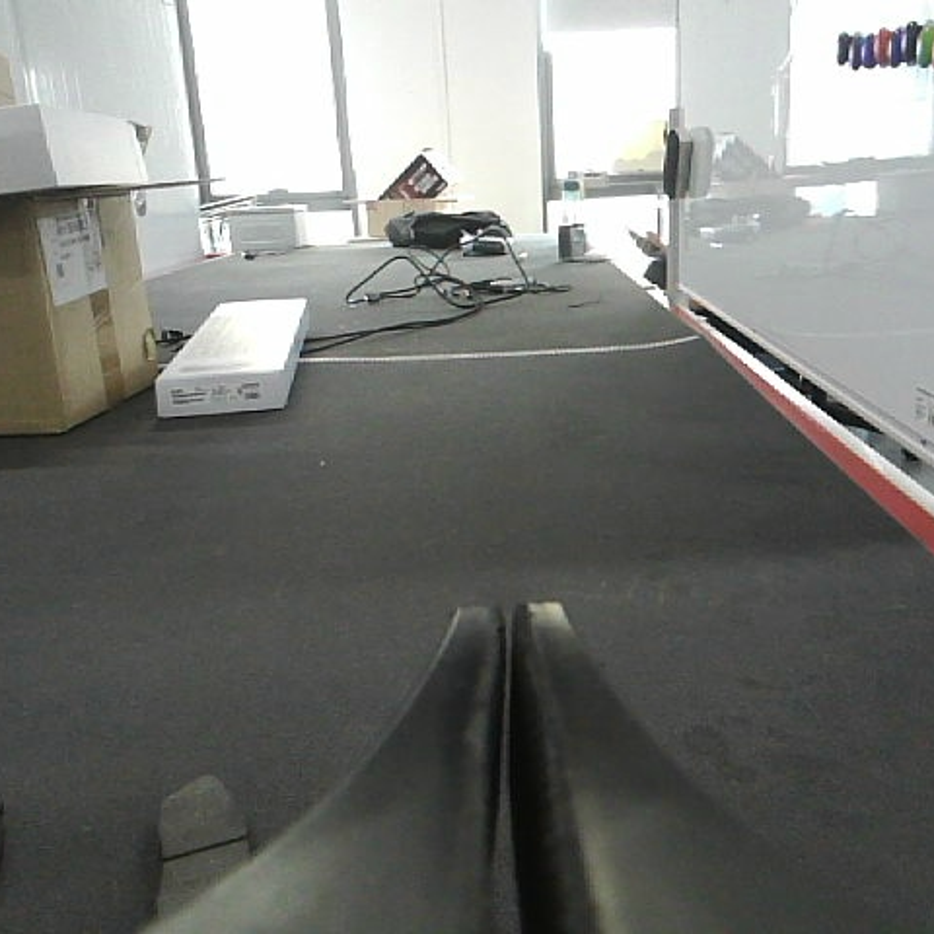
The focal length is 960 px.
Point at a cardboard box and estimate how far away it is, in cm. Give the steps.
Pixel: (14, 296)
Edges: (13, 198), (20, 432)
Apparent span = √((20 - 13)² + (432 - 198)²) = 234 px
True span ≈ 24.2 cm
Distance from the camera = focal length × true span / apparent span = 960 × 24.2 / 234 = 99.3 cm
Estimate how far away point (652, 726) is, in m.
0.462
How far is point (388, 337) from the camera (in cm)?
150.9
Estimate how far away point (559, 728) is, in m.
0.087
